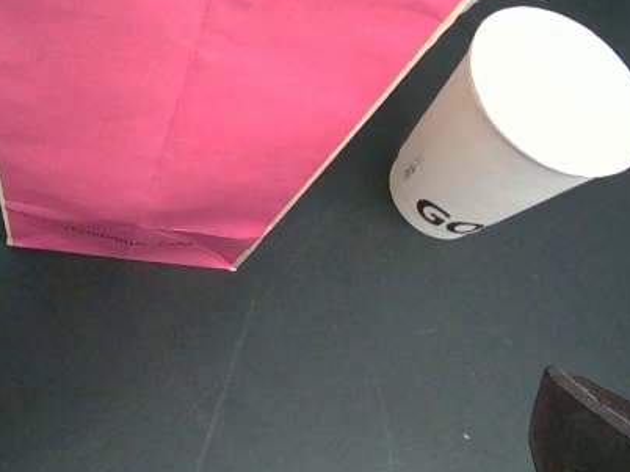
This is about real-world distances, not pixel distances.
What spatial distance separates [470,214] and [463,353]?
2.96 inches

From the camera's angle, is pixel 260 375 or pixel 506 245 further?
pixel 506 245

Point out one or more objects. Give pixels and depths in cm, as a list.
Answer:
- tall pink bag (218, 14): 13.9 cm

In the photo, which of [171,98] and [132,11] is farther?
[171,98]

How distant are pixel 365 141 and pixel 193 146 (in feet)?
0.626

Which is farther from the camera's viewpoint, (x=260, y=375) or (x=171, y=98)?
(x=260, y=375)

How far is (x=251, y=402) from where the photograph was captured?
29.2cm

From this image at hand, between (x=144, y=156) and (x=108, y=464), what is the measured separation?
14.2 centimetres

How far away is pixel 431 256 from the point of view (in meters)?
0.356

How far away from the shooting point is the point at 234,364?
0.969 feet

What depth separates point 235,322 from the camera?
303mm

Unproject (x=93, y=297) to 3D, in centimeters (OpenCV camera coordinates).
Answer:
(-10.4, 2.9, 28.3)

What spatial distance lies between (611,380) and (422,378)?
11.8 cm

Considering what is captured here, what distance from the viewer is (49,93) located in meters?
0.167

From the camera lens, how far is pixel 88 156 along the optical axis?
0.654ft

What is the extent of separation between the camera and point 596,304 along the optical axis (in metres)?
0.383

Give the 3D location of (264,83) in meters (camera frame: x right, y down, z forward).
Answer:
(-0.014, -0.041, 0.165)

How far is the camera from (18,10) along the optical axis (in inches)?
5.36
